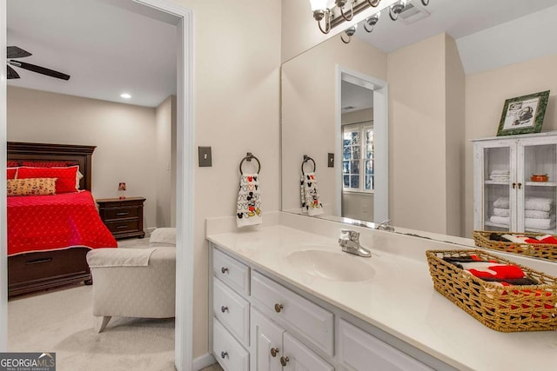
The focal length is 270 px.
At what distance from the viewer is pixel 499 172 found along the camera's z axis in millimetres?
1059

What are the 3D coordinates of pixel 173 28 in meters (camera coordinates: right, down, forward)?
(-1.01, -1.52, 2.61)

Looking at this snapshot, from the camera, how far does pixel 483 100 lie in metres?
1.05

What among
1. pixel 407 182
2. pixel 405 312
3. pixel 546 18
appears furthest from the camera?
pixel 407 182

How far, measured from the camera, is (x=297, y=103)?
193cm

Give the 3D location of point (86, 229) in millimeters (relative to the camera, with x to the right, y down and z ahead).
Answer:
(-2133, 493, 3000)

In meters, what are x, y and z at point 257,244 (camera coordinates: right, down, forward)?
(-0.12, 0.33, 1.49)

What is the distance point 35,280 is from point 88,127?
2.99 meters

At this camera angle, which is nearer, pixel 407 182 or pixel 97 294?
pixel 407 182

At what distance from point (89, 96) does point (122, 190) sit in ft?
5.69

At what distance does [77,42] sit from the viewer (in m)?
2.81

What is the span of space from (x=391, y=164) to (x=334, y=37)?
0.88m

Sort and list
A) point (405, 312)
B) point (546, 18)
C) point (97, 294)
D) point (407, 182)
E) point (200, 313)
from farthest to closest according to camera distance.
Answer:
point (97, 294)
point (200, 313)
point (407, 182)
point (546, 18)
point (405, 312)

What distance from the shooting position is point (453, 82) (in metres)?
1.14

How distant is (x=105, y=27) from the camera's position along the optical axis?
8.34 feet

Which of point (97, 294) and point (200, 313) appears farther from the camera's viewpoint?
point (97, 294)

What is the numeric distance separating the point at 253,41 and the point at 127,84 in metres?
3.13

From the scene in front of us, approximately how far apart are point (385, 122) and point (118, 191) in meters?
5.14

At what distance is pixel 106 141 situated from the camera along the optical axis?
16.3 feet

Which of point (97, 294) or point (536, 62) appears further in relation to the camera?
point (97, 294)

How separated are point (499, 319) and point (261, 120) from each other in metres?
1.64

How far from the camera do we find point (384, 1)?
1376 millimetres

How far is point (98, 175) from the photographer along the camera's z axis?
16.0ft
